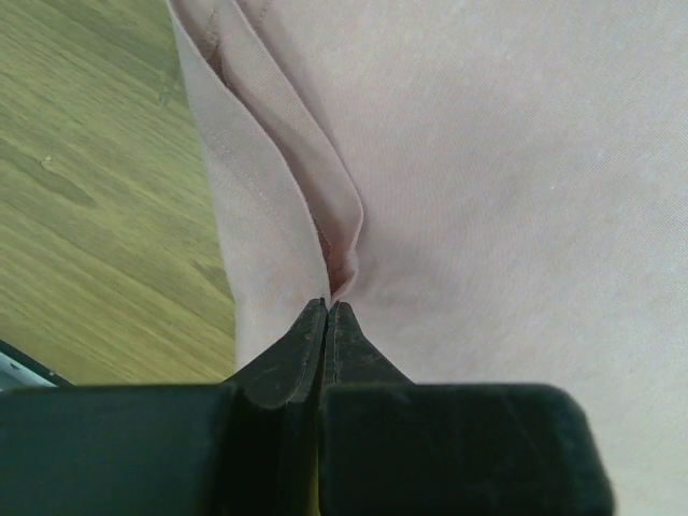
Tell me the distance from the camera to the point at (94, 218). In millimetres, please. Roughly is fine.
The camera is 180 mm from the point at (94, 218).
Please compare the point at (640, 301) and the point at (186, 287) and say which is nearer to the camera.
That's the point at (640, 301).
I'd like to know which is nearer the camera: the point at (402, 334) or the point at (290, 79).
Pretty sure it's the point at (290, 79).
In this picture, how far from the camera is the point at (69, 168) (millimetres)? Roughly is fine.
It's about 173 mm away.
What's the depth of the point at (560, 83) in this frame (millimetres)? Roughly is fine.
It's about 136 mm away.
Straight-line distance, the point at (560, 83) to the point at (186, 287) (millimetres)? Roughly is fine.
They're about 164 mm apart.
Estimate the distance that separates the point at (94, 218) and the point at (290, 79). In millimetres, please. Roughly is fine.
~105 mm
